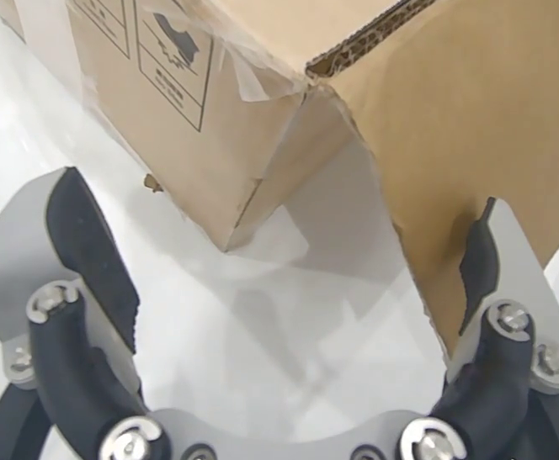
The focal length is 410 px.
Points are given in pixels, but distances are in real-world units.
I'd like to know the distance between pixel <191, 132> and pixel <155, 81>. Roughly 2.2 cm.
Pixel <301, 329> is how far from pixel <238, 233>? Roughly 7.0 cm.
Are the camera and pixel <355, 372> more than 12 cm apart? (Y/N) Y.
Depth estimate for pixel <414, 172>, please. Roughly 10.8 cm.
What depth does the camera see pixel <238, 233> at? Roughly 20.6 cm.
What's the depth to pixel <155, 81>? Roughly 13.6 cm.
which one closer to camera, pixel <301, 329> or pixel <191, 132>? Pixel <191, 132>.
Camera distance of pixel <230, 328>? Roughly 22.5 cm.
